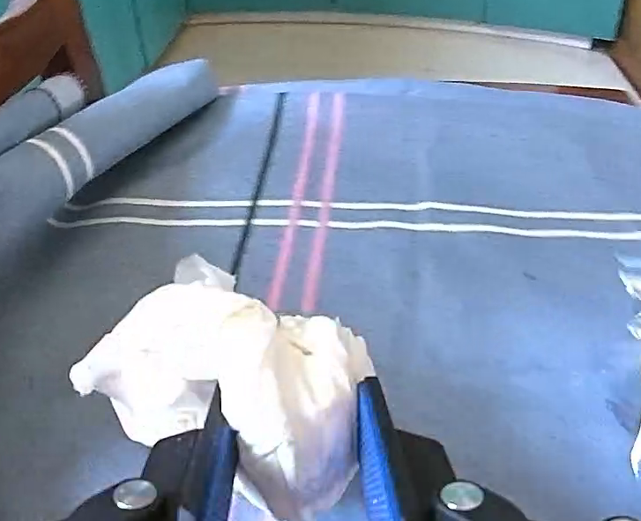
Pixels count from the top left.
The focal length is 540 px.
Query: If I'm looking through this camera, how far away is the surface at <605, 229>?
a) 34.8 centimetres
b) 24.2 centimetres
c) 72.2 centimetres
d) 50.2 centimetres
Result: b
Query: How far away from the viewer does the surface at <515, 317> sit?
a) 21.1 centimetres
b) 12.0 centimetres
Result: a
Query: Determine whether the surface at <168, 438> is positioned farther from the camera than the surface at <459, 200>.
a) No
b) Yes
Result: a
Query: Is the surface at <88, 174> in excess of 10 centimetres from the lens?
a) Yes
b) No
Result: a
